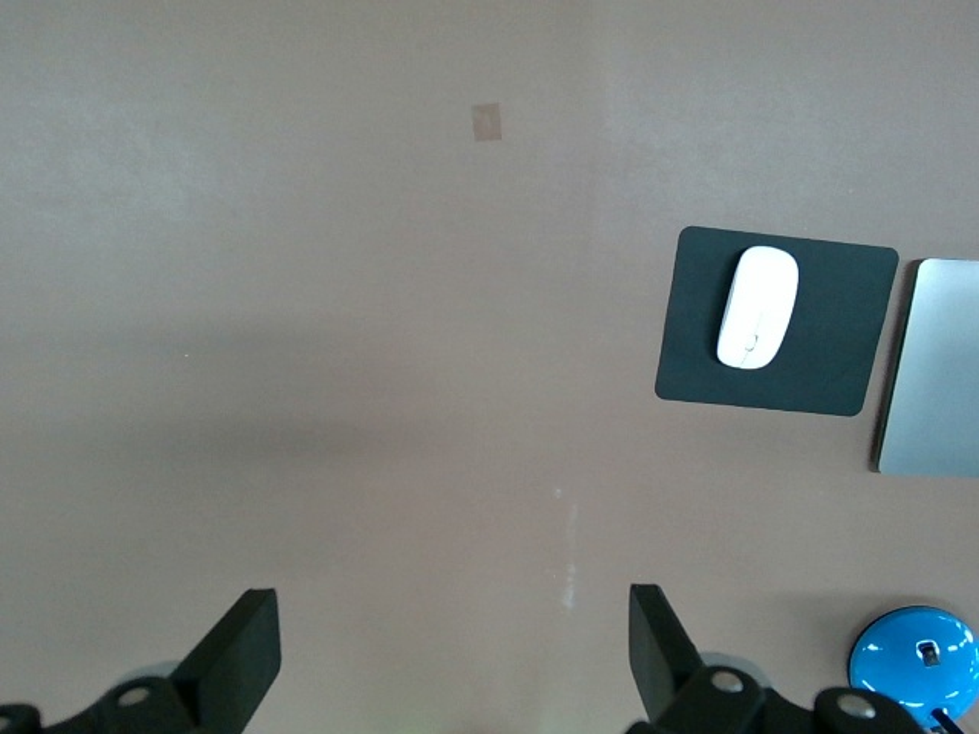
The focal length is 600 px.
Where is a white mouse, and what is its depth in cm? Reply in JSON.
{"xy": [767, 276], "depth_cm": 52.2}
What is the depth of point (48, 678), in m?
0.62
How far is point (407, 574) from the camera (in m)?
0.61
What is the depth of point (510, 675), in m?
0.64
